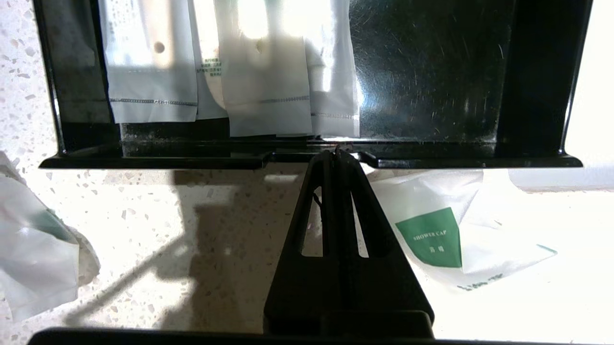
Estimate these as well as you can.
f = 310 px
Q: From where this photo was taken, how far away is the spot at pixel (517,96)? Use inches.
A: It's roughly 6.0 inches from the lens.
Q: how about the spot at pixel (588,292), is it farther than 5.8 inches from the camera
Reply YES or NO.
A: YES
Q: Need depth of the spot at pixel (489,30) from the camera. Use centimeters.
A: I'd estimate 15.1 centimeters.
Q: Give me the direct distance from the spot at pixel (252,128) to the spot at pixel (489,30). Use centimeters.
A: Around 12.6 centimeters.
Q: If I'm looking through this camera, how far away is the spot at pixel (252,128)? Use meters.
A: It's about 0.148 meters away.
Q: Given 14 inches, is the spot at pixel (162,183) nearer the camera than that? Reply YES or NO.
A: YES
